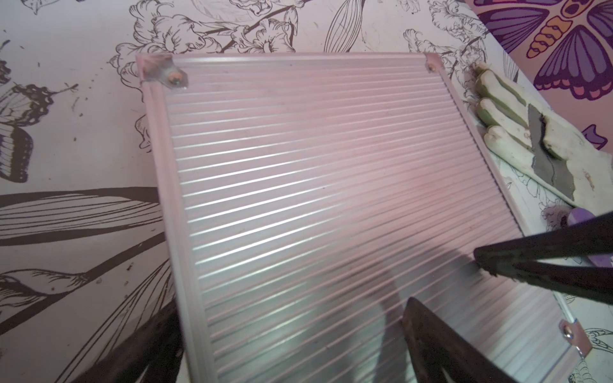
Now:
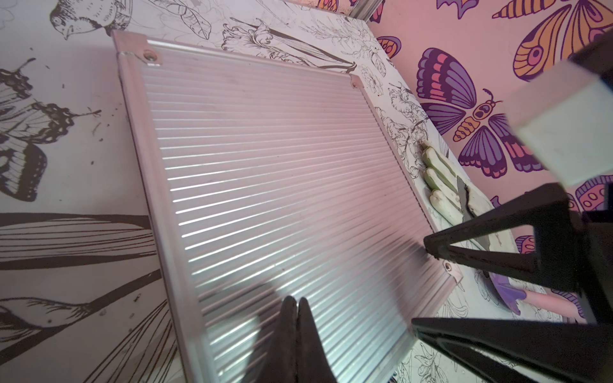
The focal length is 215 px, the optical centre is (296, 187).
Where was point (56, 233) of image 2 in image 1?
[50, 210]
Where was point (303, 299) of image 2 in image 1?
moved
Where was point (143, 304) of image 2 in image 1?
[136, 272]
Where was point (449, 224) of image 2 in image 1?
[512, 168]
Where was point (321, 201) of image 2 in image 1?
[302, 151]
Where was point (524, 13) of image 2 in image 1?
out of view
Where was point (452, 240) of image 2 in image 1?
moved
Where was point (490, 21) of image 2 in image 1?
out of view
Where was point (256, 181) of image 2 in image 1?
[210, 134]
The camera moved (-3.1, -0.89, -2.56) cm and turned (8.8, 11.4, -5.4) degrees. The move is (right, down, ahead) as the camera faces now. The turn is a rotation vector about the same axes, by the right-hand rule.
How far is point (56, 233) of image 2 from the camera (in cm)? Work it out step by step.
In image 1: (50, 210)
Lens distortion: small
With the camera's turn undone = (50, 210) rotated by (-8.8, -11.4, 5.4) degrees = (-93, 223)
Parallax in x = -93 - 56 = -149 px
Pixels from centre = -93 - 296 = -389 px
Depth = (focal length × move right - pixels from centre × move ahead) / parallax = (215 × (-3.1) - (-389) × (-2.56)) / (-149) = (-666.5 - 995.84) / (-149) = -1662.34 / (-149) = 11.2 cm
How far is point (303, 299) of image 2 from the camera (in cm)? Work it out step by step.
In image 1: it moved, so can't triangulate
Depth by eye ≈ 8.8 cm
